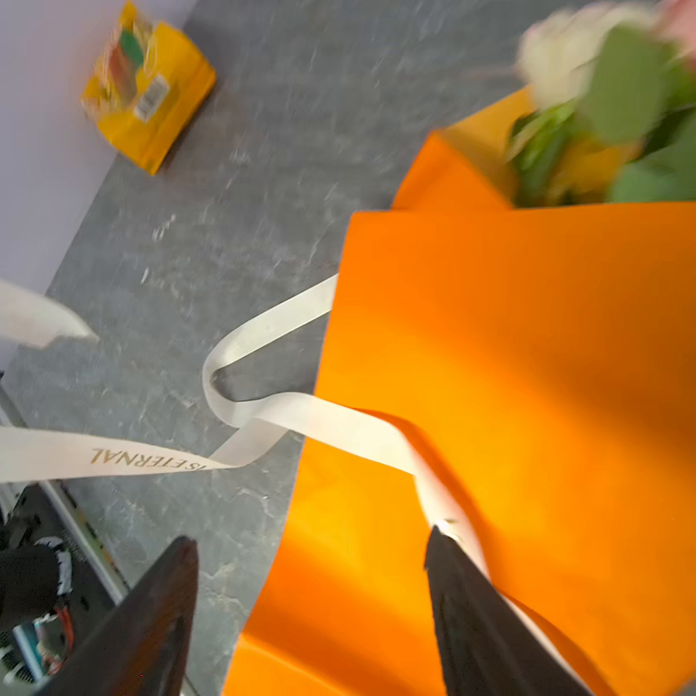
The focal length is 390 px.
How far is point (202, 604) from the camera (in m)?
0.322
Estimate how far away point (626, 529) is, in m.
0.194
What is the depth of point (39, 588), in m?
0.349
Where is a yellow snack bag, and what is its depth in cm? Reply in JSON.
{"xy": [149, 88], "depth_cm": 41.5}
